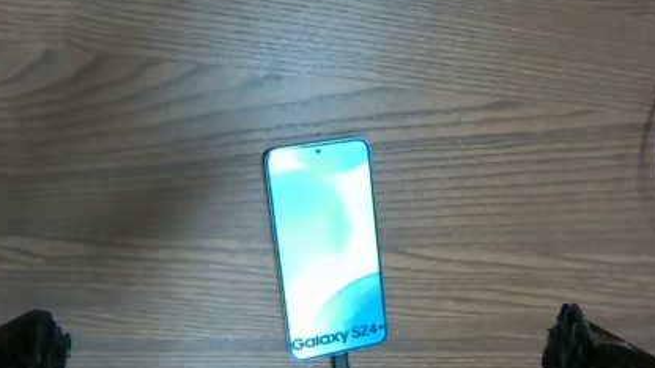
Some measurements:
distance from camera to point column 586, row 310	45.0 cm
point column 528, row 80 camera range	39.9 cm
Euclidean point column 573, row 231–point column 106, row 329	37.2 cm
far object point column 32, row 129 vs point column 460, row 140	Point column 460, row 140
measured depth of point column 573, row 231	43.2 cm
point column 106, row 329 depth	35.3 cm
camera depth of point column 314, row 82	35.8 cm
